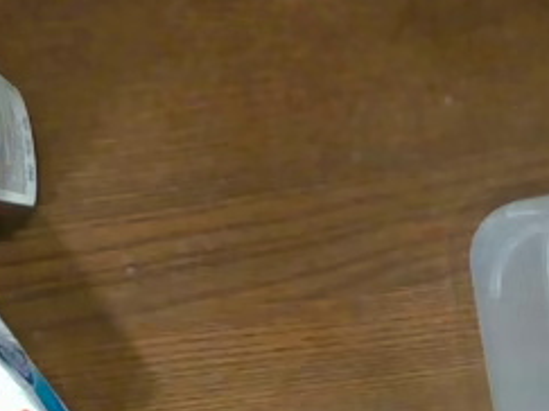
Let me know the depth of point x=44, y=120. I need it in inches. No need to be exact. Write numbers in words. nine inches
What's the range from the camera to point x=425, y=301? I need it in inches. No need to be exact. Write numbers in words. ten inches
Taking depth into account, what's the distance between point x=425, y=301 and point x=193, y=181? I need it in inches. No need to be exact. Write numbers in words. three inches
